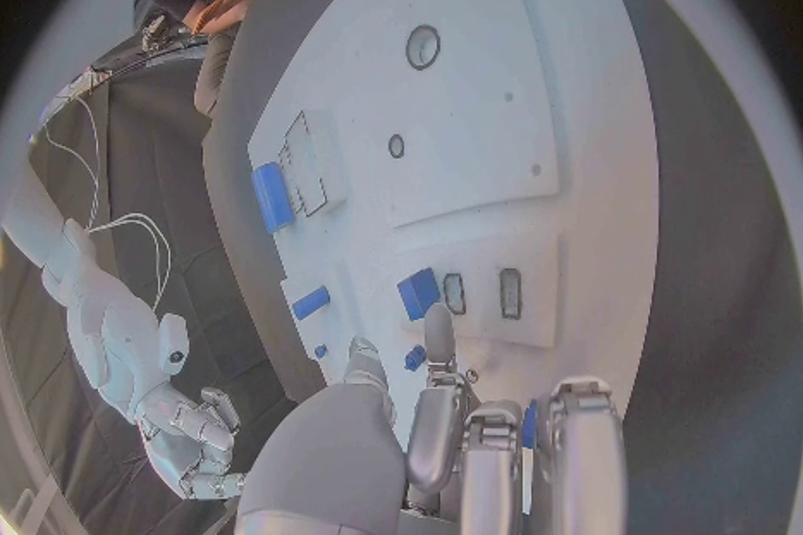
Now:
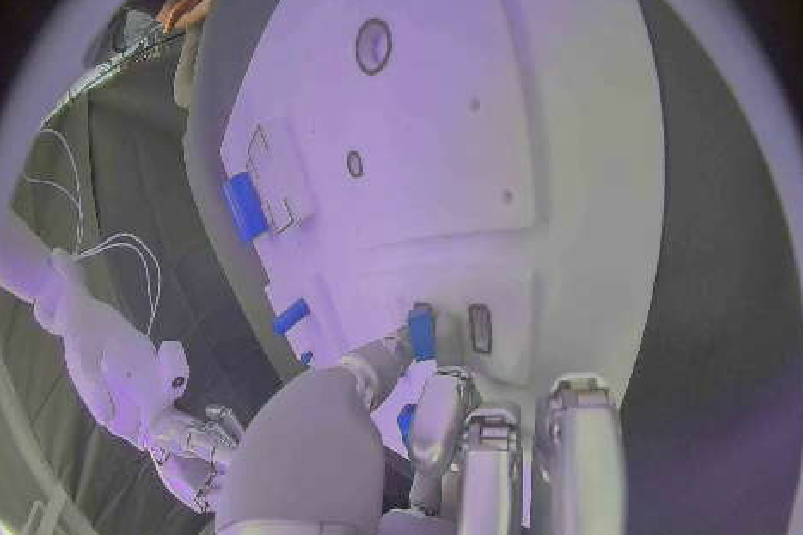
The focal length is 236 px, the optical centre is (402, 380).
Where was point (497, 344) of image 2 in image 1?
[526, 308]
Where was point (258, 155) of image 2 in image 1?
[296, 140]
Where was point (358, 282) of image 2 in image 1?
[386, 264]
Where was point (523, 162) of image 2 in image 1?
[548, 141]
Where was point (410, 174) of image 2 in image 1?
[449, 153]
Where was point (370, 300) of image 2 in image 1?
[397, 280]
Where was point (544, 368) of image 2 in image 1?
[568, 332]
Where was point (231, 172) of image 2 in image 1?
[258, 168]
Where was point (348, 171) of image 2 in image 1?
[388, 153]
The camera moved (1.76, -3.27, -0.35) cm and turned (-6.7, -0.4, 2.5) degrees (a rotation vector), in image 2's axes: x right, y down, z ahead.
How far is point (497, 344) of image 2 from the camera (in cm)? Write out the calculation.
Same point in image 1: (526, 308)
Lens distortion: too large to triangulate
Estimated depth ≈ 11.5 cm
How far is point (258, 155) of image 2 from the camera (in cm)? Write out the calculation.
Same point in image 1: (296, 140)
Lens distortion: too large to triangulate
Estimated depth ≈ 13.5 cm
